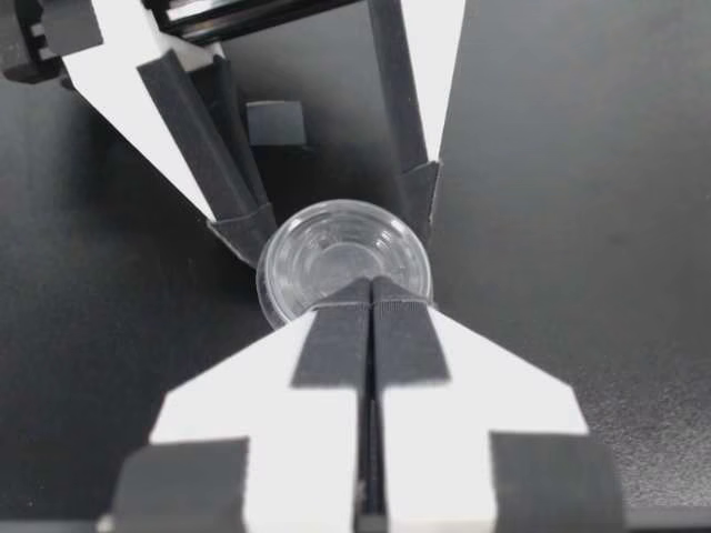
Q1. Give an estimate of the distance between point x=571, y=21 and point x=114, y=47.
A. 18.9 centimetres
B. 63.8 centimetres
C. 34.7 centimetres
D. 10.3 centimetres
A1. A.

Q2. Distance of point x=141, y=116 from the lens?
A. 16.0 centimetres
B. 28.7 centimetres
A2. A.

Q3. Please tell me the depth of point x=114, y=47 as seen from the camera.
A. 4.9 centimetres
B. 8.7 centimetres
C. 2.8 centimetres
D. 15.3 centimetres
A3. D.

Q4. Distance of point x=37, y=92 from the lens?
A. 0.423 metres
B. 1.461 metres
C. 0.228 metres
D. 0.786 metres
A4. C.

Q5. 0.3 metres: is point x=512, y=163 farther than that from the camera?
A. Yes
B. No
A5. B.

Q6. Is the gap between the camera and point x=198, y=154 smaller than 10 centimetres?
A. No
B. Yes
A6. A.

